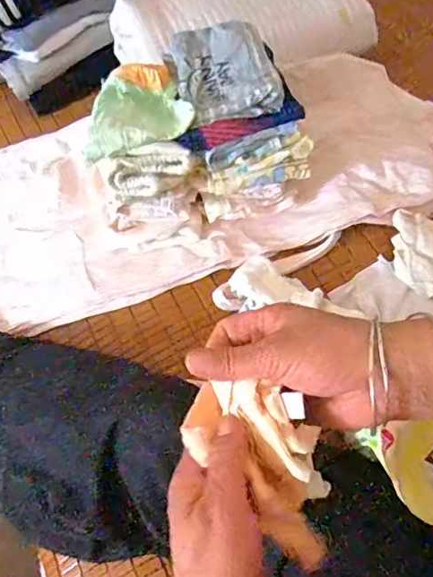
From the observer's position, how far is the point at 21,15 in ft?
2.893

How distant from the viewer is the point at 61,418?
24.15 inches

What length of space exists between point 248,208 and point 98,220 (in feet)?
0.759

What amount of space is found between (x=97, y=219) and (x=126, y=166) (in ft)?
0.548

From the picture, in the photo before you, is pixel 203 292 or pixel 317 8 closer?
pixel 203 292

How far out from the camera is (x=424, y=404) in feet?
0.952

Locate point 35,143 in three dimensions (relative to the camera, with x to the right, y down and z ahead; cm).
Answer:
(-31.8, -25.3, 92.0)

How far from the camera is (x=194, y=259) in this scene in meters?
0.755

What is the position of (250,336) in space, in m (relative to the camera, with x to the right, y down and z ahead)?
(0.023, 0.032, 0.346)

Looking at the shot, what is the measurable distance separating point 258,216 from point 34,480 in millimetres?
467

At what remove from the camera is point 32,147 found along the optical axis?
0.920 metres

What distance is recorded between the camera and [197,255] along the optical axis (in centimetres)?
75.7

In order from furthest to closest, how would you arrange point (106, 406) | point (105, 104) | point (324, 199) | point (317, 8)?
point (317, 8) > point (324, 199) > point (105, 104) > point (106, 406)

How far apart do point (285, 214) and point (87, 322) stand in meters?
0.327

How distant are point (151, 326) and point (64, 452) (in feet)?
0.657

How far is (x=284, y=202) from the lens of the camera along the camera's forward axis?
76.8cm

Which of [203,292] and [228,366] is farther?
[203,292]

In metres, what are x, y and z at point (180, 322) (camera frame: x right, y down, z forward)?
(-0.049, 0.048, 0.710)

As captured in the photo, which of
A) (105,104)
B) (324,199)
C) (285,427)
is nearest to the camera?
(285,427)

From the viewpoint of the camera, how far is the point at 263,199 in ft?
2.457

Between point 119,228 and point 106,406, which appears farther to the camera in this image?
point 119,228

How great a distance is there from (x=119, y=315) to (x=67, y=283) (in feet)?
0.359

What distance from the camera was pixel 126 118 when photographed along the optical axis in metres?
0.692
